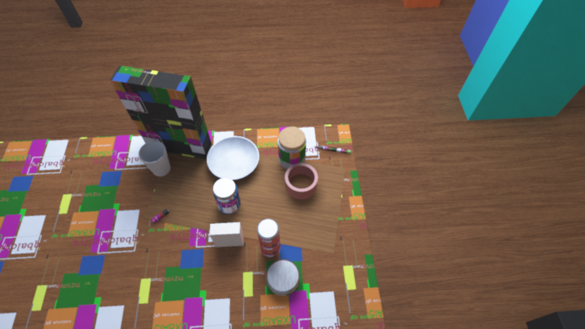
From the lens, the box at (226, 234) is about 0.95 meters away.
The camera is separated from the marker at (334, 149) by 1.18 meters.
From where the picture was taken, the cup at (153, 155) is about 1.13 meters away.
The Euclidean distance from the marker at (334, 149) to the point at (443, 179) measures 1.15 meters.
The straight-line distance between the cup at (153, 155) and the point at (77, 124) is 1.46 meters.
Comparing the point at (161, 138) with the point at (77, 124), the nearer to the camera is the point at (161, 138).
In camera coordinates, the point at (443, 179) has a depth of 2.09 meters.
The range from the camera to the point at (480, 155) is 2.17 meters.
